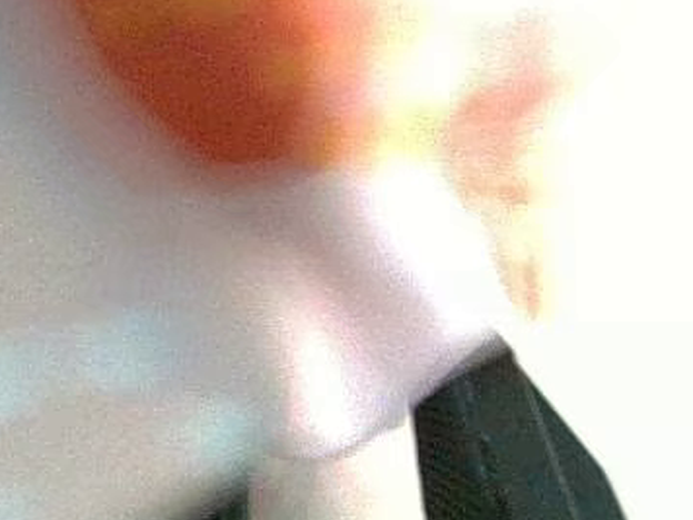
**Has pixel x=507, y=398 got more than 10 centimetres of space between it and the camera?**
No.

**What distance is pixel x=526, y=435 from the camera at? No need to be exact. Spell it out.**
Eight centimetres.

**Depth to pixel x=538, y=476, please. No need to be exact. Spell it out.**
Eight centimetres.

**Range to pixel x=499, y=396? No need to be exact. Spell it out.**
Eight centimetres.

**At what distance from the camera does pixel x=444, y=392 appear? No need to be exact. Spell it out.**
Eight centimetres.

